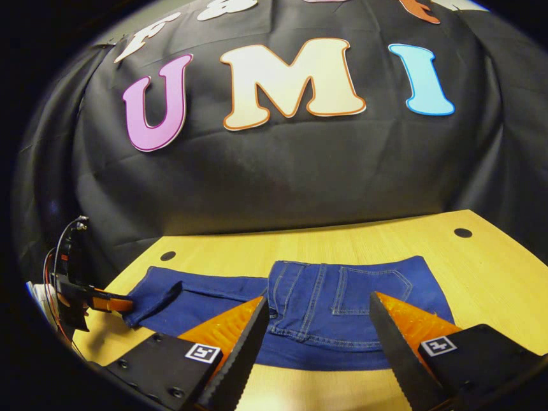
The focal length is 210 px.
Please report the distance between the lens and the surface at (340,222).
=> 57.2 centimeters
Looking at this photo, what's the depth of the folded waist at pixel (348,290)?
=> 28.7 centimeters
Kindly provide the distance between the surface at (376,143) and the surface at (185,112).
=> 54.0 centimeters
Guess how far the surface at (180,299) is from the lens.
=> 34.6 centimeters
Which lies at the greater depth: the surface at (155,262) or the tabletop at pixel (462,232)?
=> The surface at (155,262)
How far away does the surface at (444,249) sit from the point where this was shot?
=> 34.7 centimeters
